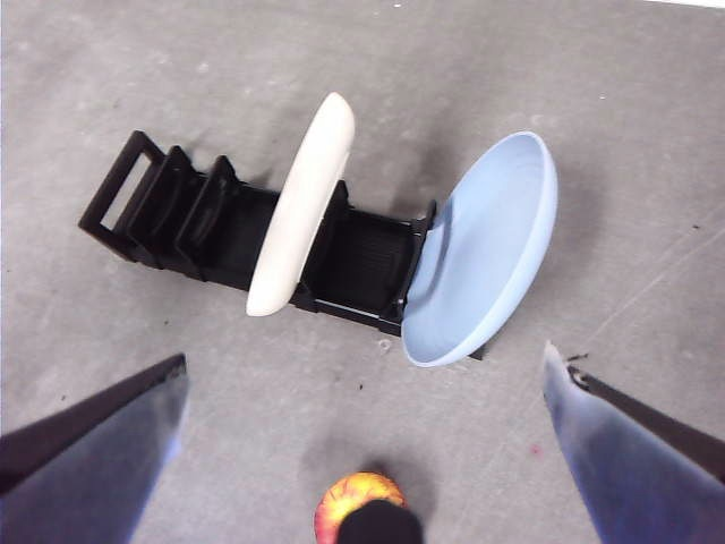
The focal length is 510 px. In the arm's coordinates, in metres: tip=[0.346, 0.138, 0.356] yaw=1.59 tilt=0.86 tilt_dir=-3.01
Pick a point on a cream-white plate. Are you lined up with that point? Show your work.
Cream-white plate: pixel (304, 204)
Where the gripper would land if it went straight down: (419, 484)
Offset right in the picture ~ -0.065 m
Offset up in the picture ~ 0.160 m
Picture right, in the arm's axes = (cos(yaw), sin(yaw)) = (cos(1.59), sin(1.59)) = (-0.019, 1.000)
Picture up, in the arm's axes = (-sin(yaw), cos(yaw)) = (-1.000, -0.019)
Move = offset right * picture right + offset up * picture up = -0.065 * (-0.019, 1.000) + 0.160 * (-1.000, -0.019) = (-0.159, -0.068) m
Goal = tip + move = (0.346, 0.138) + (-0.159, -0.068) = (0.187, 0.070) m
Length of the move = sqrt((-0.159)**2 + (-0.068)**2) = 0.173 m
Lined up (within 0.02 m)? 0.173 >= 0.02, so no
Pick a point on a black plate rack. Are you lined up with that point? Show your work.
Black plate rack: pixel (194, 217)
Where the gripper would land if it went straight down: (419, 484)
Offset right in the picture ~ -0.211 m
Offset up in the picture ~ 0.242 m
Picture right, in the arm's axes = (cos(yaw), sin(yaw)) = (cos(1.59), sin(1.59)) = (-0.019, 1.000)
Picture up, in the arm's axes = (-sin(yaw), cos(yaw)) = (-1.000, -0.019)
Move = offset right * picture right + offset up * picture up = -0.211 * (-0.019, 1.000) + 0.242 * (-1.000, -0.019) = (-0.238, -0.216) m
Goal = tip + move = (0.346, 0.138) + (-0.238, -0.216) = (0.108, -0.078) m
Length of the move = sqrt((-0.238)**2 + (-0.216)**2) = 0.321 m
Lined up (within 0.02 m)? 0.321 >= 0.02, so no
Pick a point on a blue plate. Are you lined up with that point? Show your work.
Blue plate: pixel (482, 251)
Where the gripper would land if it went straight down: (419, 484)
Offset right in the picture ~ 0.062 m
Offset up in the picture ~ 0.176 m
Picture right, in the arm's axes = (cos(yaw), sin(yaw)) = (cos(1.59), sin(1.59)) = (-0.019, 1.000)
Picture up, in the arm's axes = (-sin(yaw), cos(yaw)) = (-1.000, -0.019)
Move = offset right * picture right + offset up * picture up = 0.062 * (-0.019, 1.000) + 0.176 * (-1.000, -0.019) = (-0.177, 0.059) m
Goal = tip + move = (0.346, 0.138) + (-0.177, 0.059) = (0.169, 0.197) m
Length of the move = sqrt((-0.177)**2 + 0.059**2) = 0.187 m
Lined up (within 0.02 m)? 0.187 >= 0.02, so no
